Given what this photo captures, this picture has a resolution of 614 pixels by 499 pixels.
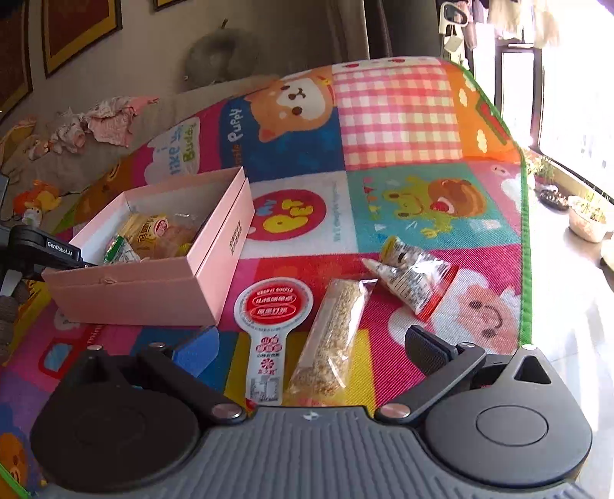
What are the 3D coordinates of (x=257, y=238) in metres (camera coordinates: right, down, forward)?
(-0.064, -0.023, 0.326)

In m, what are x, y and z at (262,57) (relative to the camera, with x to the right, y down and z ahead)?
(-0.219, -0.868, 1.017)

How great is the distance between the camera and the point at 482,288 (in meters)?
0.223

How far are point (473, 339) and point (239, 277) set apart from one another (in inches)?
8.36

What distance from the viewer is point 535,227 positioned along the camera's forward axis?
0.922 ft

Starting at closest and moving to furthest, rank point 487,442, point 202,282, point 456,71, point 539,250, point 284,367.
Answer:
point 487,442 → point 284,367 → point 202,282 → point 539,250 → point 456,71

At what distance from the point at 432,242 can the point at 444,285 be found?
71mm

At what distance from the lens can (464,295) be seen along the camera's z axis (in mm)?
219

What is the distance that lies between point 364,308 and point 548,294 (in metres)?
0.181

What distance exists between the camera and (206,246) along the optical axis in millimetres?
216

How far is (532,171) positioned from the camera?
61.25 inches

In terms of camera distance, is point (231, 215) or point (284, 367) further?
point (231, 215)

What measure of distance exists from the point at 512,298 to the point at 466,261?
2.45 inches

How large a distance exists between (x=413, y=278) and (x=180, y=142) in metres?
0.446

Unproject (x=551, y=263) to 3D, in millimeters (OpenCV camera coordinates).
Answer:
(257, 7, 232)

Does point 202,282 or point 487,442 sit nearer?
point 487,442

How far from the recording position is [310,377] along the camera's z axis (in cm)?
15.5

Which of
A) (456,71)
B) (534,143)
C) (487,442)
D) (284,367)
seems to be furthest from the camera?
(534,143)

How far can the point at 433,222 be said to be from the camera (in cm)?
31.7

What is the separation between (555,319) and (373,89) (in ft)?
1.334

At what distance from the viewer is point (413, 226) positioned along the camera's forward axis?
31.3 cm

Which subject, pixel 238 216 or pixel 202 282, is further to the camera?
pixel 238 216

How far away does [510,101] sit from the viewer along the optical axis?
80.85 inches
